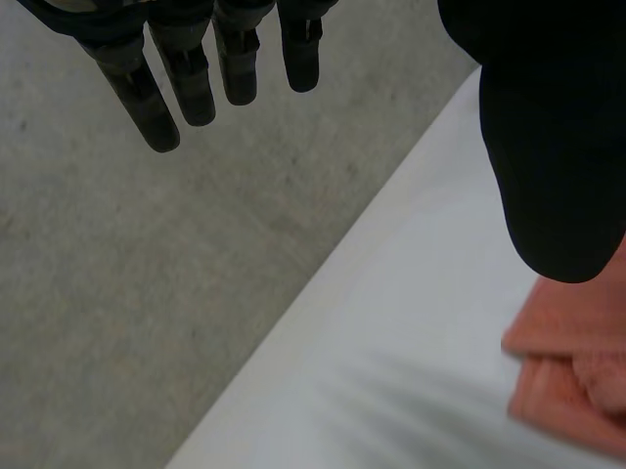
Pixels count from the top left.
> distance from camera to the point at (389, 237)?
Approx. 56.4 centimetres.
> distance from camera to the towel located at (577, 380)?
Approx. 21.9 centimetres.
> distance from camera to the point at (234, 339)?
Approx. 64.6 centimetres.
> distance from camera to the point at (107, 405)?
Approx. 56.3 centimetres.
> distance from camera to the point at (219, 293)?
Approx. 64.2 centimetres.
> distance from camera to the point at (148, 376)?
Approx. 58.8 centimetres.
